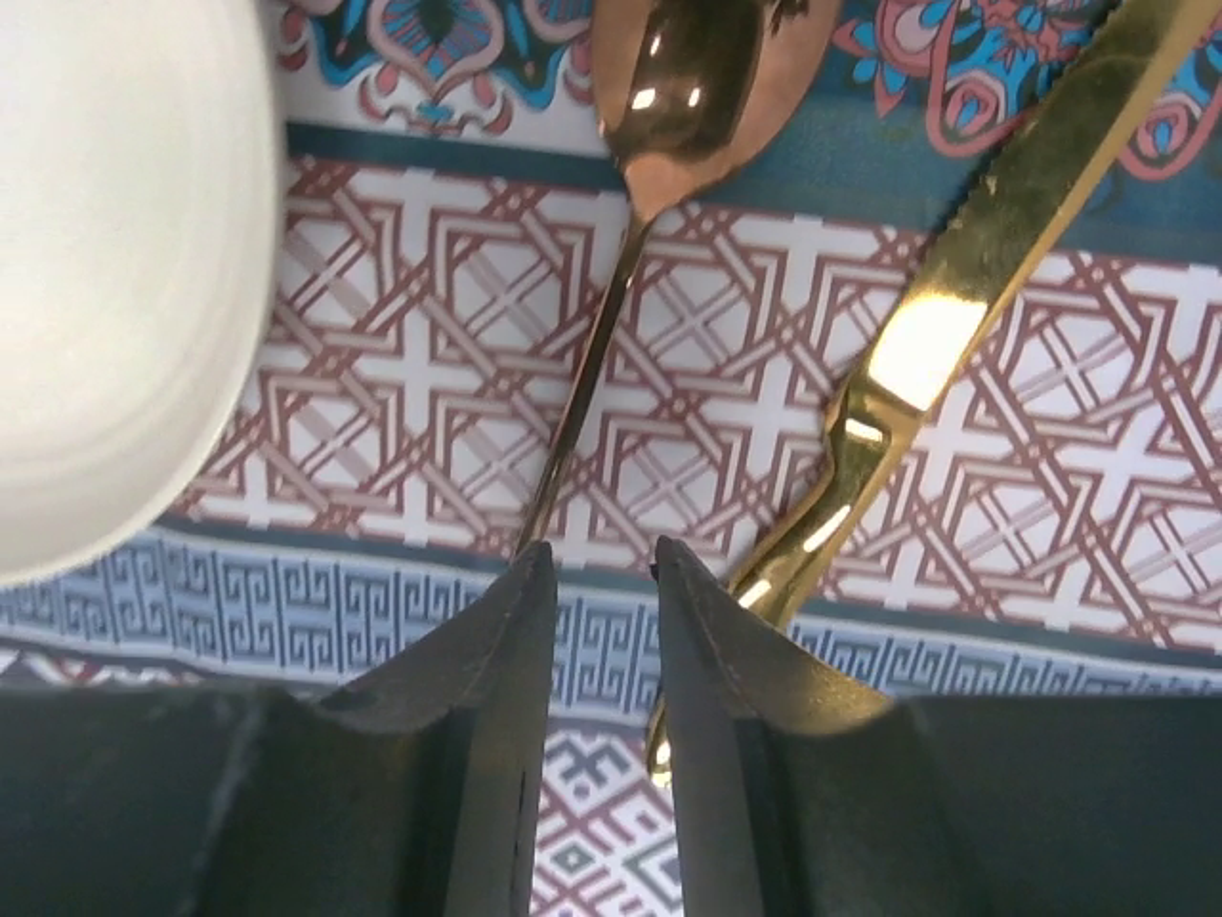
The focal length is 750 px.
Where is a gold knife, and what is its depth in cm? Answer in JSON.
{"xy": [1054, 161], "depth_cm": 13.4}
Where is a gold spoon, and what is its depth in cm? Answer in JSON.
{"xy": [701, 81], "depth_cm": 12.1}
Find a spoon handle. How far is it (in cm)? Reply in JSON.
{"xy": [638, 228], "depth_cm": 14.5}
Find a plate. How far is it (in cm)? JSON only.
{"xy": [142, 153], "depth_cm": 14.2}
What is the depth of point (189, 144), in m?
0.139
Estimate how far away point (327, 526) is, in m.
0.178
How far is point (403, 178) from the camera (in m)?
0.146
